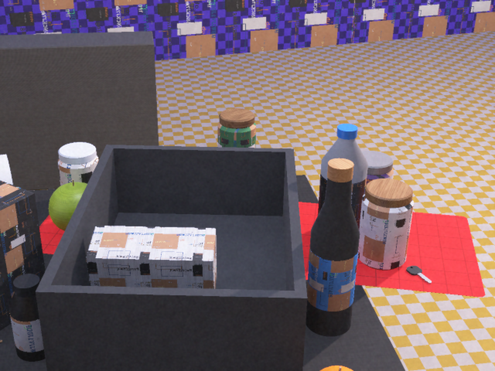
Measured in 3D, the distance from the key near (418, 272) to the bottle near (26, 318) is 21.6 in.
Between the surface at (125, 190) and the jar near (385, 223), the distance is 16.8 in.
Along the camera's viewing axis, the box near (152, 257) is 35.5 in out.
